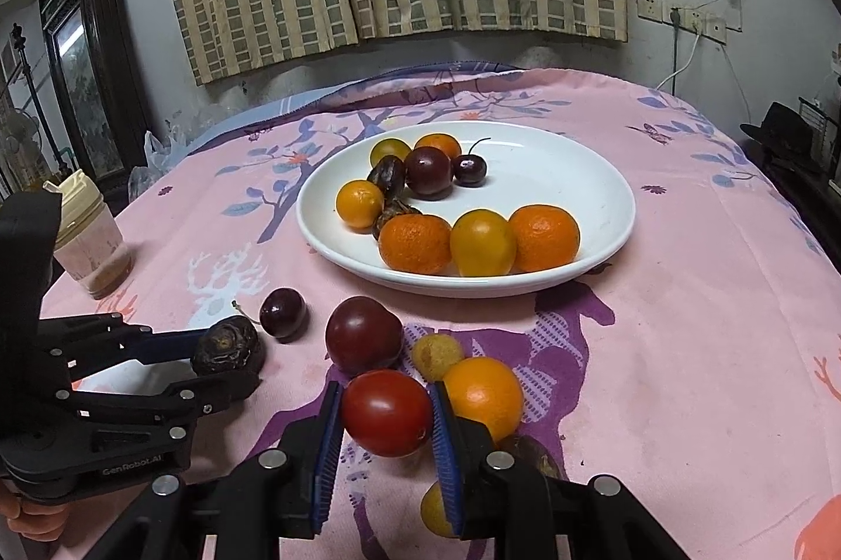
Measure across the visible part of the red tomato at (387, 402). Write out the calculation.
Real size ≈ 2.9 cm
Edges: (387, 368), (387, 457)
Apparent size = 457 − 368 = 89 px
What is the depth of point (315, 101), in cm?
49.8
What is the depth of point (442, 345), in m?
0.163
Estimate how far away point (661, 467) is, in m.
0.113
